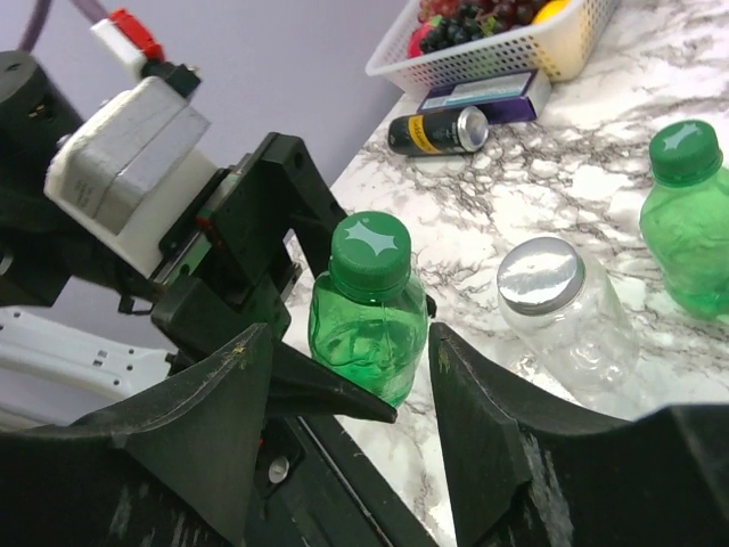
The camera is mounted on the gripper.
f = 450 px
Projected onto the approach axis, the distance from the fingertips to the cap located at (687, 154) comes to 4 in.
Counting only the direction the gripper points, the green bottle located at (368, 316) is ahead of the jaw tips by 1 in.
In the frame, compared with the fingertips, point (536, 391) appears lower.
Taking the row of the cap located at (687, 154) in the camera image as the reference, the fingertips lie below it.
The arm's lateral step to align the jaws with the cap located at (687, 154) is 7 in right.
